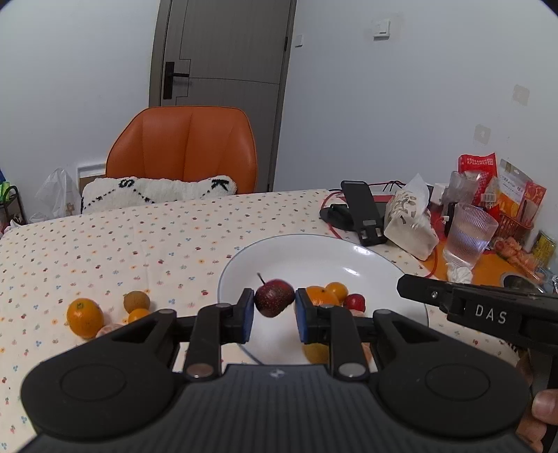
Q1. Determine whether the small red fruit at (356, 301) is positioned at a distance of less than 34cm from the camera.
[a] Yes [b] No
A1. [a]

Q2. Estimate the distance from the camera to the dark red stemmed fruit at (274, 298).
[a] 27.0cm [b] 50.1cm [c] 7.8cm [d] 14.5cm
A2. [d]

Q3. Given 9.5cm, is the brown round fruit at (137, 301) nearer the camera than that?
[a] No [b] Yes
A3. [a]

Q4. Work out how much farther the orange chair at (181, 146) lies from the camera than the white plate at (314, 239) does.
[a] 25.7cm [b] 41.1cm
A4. [b]

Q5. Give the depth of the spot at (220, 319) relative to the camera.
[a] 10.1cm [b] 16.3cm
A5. [a]

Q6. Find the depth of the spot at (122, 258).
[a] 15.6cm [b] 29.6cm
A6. [b]

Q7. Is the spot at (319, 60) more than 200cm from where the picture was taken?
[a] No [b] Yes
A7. [a]

